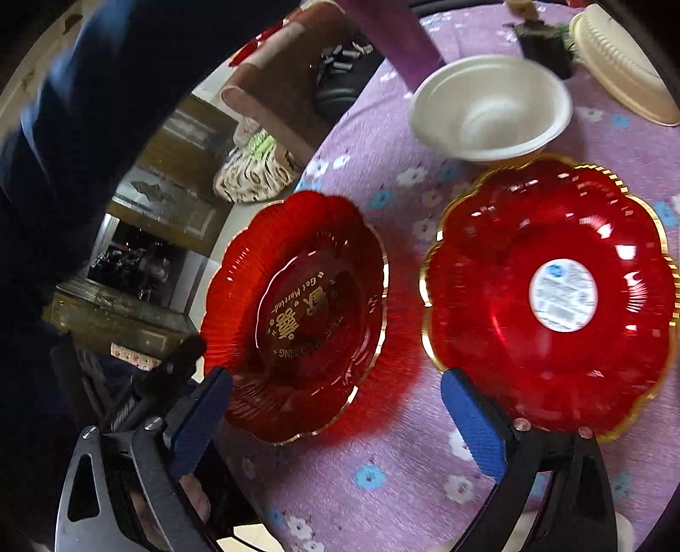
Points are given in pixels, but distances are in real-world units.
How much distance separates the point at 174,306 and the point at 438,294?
13.705ft

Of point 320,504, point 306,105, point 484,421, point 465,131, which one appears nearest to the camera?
point 484,421

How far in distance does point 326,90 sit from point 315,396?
128.8 cm

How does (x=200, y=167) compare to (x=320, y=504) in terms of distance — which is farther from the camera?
(x=200, y=167)

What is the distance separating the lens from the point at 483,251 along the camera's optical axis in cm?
14.1

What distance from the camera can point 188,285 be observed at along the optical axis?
123.39 inches

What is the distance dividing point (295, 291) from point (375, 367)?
0.107 m

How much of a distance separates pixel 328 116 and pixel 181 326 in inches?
93.35

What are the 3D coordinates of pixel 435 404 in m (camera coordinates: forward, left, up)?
(0.141, -0.061, -0.068)

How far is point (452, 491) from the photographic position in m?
0.111

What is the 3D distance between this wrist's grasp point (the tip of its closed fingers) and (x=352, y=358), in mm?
58

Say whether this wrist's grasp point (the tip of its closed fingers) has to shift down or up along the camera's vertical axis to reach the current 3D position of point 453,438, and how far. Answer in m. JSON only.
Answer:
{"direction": "down", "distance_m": 0.049}

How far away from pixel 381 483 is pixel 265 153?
180.5cm

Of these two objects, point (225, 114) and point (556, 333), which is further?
point (225, 114)

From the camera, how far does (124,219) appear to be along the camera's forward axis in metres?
2.041

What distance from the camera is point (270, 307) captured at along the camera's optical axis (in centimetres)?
25.7

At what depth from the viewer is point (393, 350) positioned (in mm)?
172

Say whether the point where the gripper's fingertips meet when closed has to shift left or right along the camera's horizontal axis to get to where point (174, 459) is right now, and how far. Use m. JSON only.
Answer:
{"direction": "left", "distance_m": 0.050}

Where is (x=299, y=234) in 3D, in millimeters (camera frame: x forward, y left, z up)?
(235, 33, 54)

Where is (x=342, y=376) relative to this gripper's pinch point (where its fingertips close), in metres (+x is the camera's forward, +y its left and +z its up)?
(0.053, -0.004, -0.023)

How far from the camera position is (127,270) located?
296.6 centimetres

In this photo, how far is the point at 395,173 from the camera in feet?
0.712

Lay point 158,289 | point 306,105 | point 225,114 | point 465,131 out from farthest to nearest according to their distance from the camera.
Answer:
point 158,289 → point 225,114 → point 306,105 → point 465,131

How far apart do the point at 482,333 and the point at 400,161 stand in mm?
171

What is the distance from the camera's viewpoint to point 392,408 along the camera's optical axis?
158 mm

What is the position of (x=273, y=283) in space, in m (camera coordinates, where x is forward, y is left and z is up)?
(0.257, 0.062, 0.010)

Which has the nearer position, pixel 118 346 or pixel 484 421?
pixel 484 421
